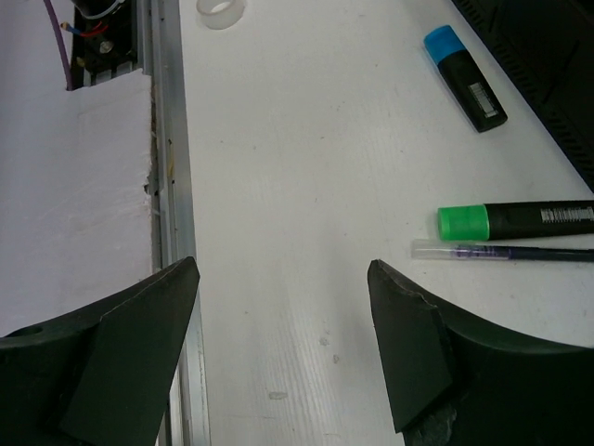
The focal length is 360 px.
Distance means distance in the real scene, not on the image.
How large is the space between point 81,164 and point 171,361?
36.6 cm

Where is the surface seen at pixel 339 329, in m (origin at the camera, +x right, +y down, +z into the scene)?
(0.032, 0.076, 0.274)

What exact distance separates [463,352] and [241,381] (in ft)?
0.806

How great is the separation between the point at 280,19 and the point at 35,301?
389 millimetres

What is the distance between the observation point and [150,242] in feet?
1.114

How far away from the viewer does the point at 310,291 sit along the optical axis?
0.289 meters

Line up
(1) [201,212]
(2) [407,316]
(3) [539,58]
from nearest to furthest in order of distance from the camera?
(2) [407,316] → (3) [539,58] → (1) [201,212]

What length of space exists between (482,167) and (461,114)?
0.052 meters

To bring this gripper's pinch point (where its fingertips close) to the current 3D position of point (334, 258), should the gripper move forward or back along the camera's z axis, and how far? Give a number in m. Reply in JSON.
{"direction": "forward", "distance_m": 0.143}

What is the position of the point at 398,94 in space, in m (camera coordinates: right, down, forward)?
(0.091, -0.121, 0.327)

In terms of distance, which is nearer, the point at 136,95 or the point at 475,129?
the point at 475,129

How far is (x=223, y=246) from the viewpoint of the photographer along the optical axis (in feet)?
1.059

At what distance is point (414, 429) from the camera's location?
0.093m

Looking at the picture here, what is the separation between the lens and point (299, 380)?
0.883 ft

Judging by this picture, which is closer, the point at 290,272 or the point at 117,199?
the point at 290,272

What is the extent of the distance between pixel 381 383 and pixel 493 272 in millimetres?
112

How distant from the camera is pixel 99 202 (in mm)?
376

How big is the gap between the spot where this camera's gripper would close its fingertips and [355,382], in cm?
15.2

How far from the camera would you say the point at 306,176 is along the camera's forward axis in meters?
0.324

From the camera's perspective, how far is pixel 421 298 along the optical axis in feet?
0.331

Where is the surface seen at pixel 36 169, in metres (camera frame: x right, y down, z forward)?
(-0.307, -0.069, 0.423)

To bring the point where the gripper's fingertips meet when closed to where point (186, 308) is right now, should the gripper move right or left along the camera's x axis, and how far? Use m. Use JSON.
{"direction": "left", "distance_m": 0.035}

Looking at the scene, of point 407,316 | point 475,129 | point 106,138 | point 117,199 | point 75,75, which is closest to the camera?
point 407,316

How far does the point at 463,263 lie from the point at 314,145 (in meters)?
0.162

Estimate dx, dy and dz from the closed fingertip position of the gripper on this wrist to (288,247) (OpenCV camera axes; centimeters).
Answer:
(-0.1, 0.0, 15.7)

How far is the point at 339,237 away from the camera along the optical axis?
0.976 ft
